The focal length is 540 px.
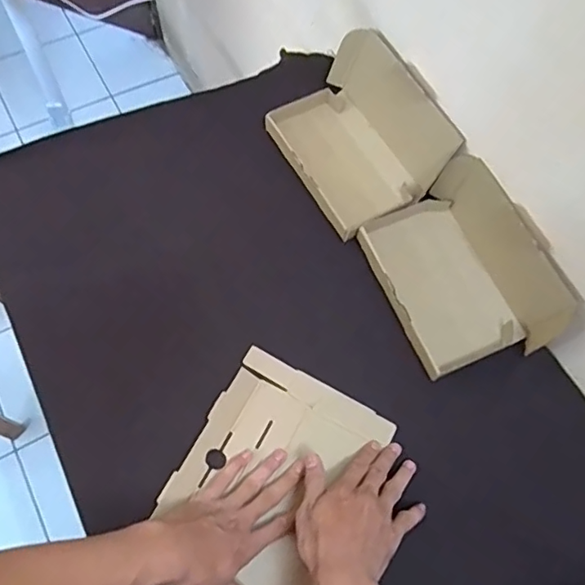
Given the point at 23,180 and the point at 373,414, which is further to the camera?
the point at 23,180

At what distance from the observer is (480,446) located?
0.641m

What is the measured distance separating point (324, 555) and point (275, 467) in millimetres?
127

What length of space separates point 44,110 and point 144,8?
0.661 metres

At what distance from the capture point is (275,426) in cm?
59.7

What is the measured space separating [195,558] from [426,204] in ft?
1.585

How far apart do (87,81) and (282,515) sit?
1.610 meters

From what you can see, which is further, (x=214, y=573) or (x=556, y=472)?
(x=556, y=472)

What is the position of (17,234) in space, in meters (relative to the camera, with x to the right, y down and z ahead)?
(-0.335, -0.070, 0.664)

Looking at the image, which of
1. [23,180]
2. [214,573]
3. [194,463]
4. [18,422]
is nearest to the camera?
[214,573]

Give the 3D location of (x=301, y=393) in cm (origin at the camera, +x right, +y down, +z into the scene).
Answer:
(1.0, 11.4, 61.6)

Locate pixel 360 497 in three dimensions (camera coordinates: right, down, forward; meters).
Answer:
(0.065, 0.194, 0.516)

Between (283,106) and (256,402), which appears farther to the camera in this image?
(283,106)

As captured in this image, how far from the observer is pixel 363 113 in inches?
30.09

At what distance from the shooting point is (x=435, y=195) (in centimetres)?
70.4

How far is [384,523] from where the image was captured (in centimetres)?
50.5

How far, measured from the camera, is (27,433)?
4.319ft

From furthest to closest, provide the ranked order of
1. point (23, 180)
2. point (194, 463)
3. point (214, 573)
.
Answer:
point (23, 180) → point (194, 463) → point (214, 573)

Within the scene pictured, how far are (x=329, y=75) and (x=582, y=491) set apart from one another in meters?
0.608

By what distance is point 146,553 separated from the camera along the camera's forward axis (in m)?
0.432

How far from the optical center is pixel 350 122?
761 mm

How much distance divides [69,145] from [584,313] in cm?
64.4

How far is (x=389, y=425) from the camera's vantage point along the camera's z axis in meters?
0.604
